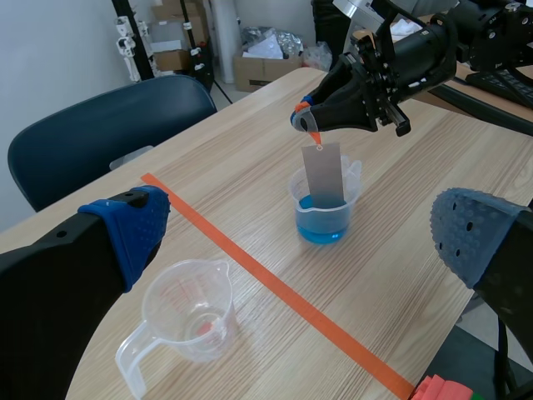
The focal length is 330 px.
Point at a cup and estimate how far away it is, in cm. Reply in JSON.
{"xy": [187, 303], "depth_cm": 38.9}
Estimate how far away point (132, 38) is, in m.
1.70
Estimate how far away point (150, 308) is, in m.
0.33
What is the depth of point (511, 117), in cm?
63.1
